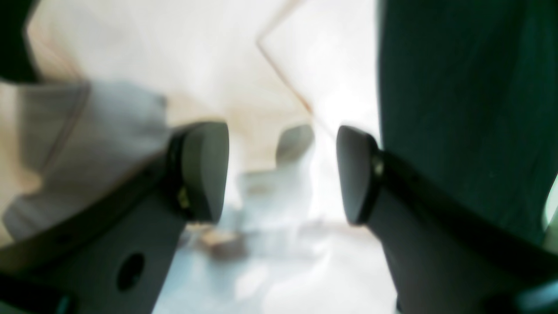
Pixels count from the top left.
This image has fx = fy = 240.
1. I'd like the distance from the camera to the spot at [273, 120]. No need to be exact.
157 mm
